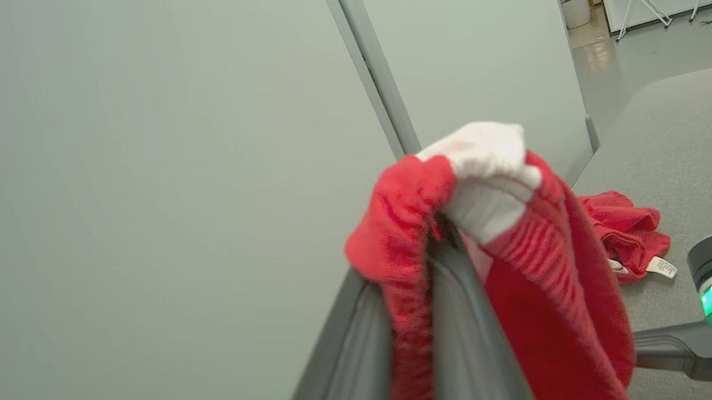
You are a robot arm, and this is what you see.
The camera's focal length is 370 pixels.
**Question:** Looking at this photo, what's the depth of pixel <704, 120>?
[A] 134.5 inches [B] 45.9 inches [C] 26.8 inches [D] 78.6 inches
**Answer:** [C]

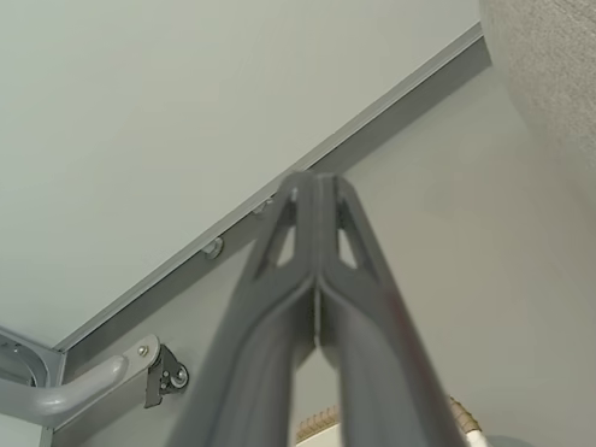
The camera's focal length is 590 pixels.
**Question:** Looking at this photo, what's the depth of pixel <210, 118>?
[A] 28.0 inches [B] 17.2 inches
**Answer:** [A]

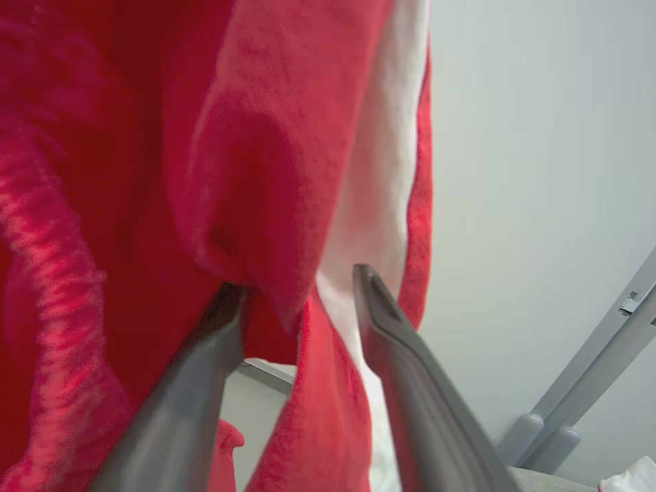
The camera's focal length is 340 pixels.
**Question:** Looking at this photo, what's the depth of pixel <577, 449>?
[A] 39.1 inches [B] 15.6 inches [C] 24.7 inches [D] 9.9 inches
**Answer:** [C]

